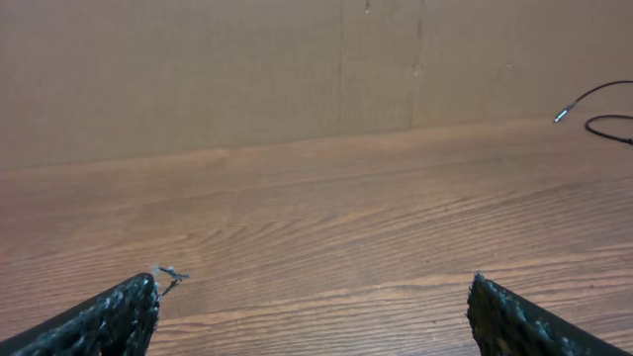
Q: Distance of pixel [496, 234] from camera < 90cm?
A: Yes.
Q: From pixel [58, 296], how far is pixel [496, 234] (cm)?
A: 46.6cm.
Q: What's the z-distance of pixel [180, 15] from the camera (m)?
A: 0.503m.
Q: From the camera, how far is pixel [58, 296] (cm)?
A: 31.4cm.
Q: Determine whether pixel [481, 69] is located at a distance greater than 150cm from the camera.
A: No.
